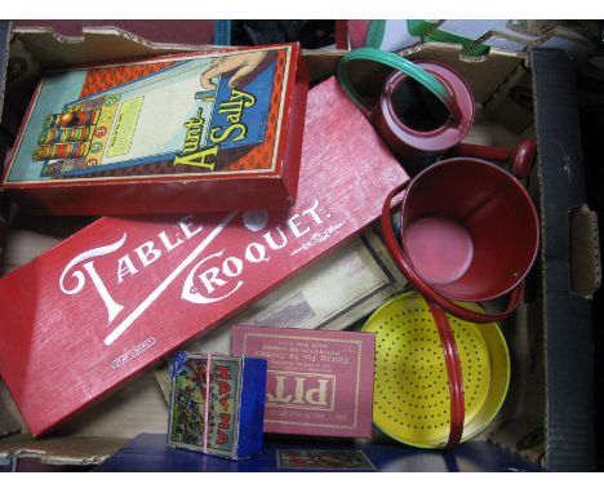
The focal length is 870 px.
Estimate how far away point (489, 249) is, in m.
0.816
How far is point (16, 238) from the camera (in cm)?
84.7
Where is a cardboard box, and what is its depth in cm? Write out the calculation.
Position in the image: (314, 378)
Edge pixels: (231, 331), (371, 413)
Apparent span = √((371 − 231)² + (413 − 331)²) = 162 px
Physical span ≈ 14.4 cm
Depth = focal length × physical span / apparent span = 870 × 14.4 / 162 = 77.3 cm
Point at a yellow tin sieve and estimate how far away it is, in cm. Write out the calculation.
Position in the image: (427, 373)
Edge pixels: (373, 314), (487, 425)
Apparent span = √((487 − 373)² + (425 − 314)²) = 159 px
Physical span ≈ 15.1 cm
Depth = focal length × physical span / apparent span = 870 × 15.1 / 159 = 82.6 cm
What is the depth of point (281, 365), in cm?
77.4
